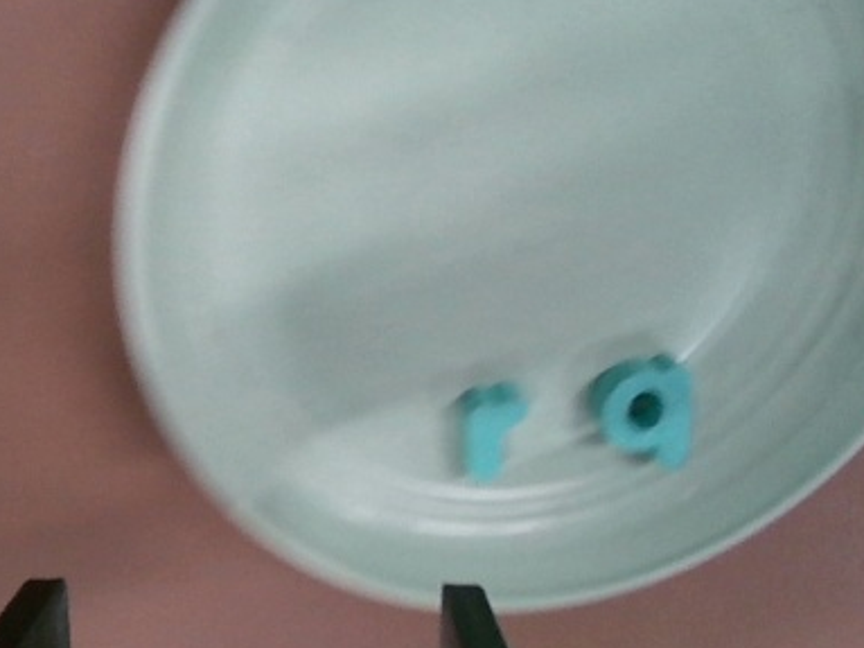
What's the along-axis gap between the gripper tips and the plate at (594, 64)?
Approx. 1.7 inches.
I need to point straight at the plate. How much left/right, how much up/down?
2.9 inches right and 4.3 inches up should do it.
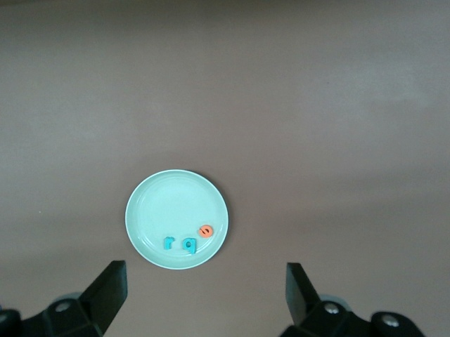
What's the along-axis gap between the gripper tips and the plate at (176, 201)?
Approx. 14.7 inches.
